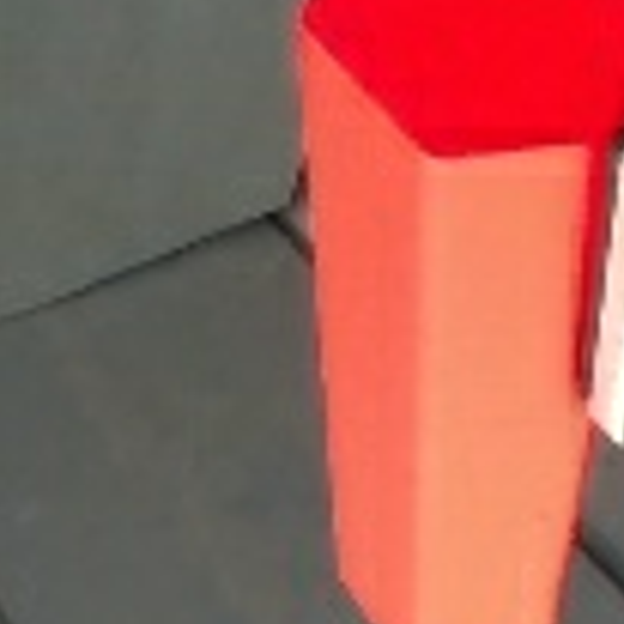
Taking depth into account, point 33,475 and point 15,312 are 0.077 m apart.
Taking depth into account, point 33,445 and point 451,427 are 0.410 m apart.
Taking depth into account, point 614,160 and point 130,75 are 0.405 m apart.
